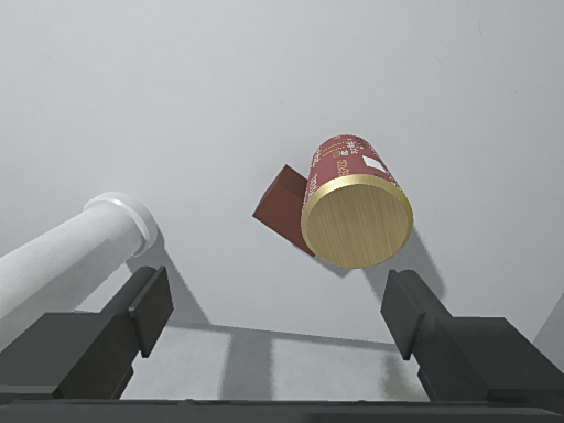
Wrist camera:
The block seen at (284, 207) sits 0.228 metres from the camera.
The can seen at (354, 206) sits 0.144 metres from the camera.
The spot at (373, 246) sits 0.153 metres from the camera.
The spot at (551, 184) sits 0.235 metres from the camera.
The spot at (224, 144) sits 0.266 metres from the camera.
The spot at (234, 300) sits 0.373 metres from the camera.
